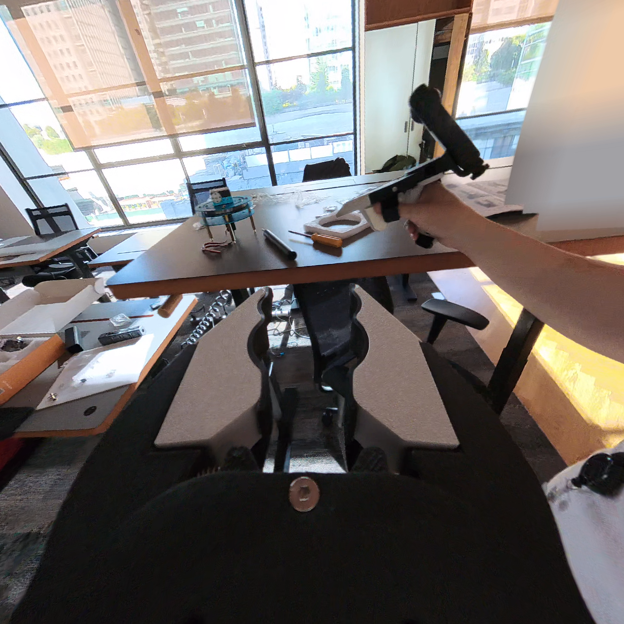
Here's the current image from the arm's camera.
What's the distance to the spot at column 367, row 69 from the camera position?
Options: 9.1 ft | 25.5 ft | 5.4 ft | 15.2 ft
9.1 ft
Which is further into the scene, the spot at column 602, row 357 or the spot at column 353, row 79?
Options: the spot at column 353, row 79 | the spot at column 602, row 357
the spot at column 353, row 79
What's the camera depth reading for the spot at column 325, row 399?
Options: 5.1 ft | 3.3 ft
5.1 ft
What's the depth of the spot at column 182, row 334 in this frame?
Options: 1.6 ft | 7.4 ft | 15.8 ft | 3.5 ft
7.4 ft
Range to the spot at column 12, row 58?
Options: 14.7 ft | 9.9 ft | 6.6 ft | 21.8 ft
9.9 ft
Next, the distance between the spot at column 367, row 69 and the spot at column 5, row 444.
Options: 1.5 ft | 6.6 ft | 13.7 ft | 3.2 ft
13.7 ft
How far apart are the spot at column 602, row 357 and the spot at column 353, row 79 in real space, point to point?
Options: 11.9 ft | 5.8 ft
11.9 ft
